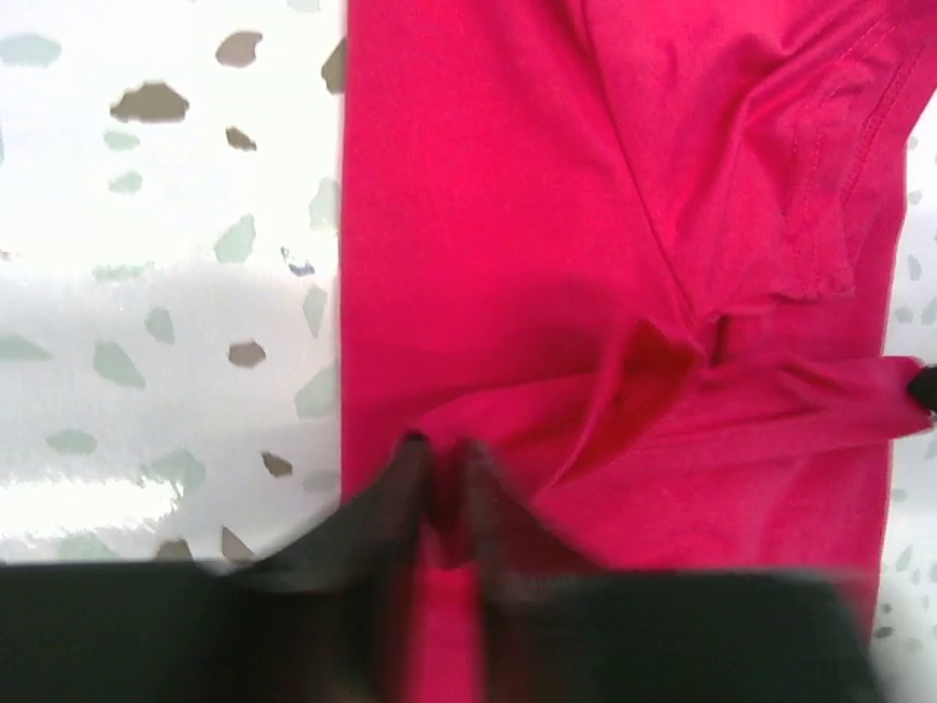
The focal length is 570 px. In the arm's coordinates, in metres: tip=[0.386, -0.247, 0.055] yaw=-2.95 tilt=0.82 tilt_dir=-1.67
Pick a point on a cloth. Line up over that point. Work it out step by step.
Cloth: pixel (622, 211)
Spot straight below the gripper: (418, 426)
Gap right in the image ≈ 0.069 m
Gap up in the image ≈ 0.070 m
Image right, in the arm's axes = (cos(yaw), sin(yaw)) = (cos(-2.95), sin(-2.95)) = (-0.982, -0.190)
Image up, in the arm's axes = (-sin(yaw), cos(yaw)) = (0.190, -0.982)
Move = gap right × image right + gap up × image up = 0.069 × (-0.982, -0.190) + 0.070 × (0.190, -0.982) = (-0.054, -0.082) m
Target = tip + move = (0.386, -0.247) + (-0.054, -0.082) = (0.332, -0.329) m
Distance to move = √((-0.054)² + (-0.082)²) = 0.098 m
Lined up to begin with (within 0.02 m)? 0.098 ≥ 0.02, so no
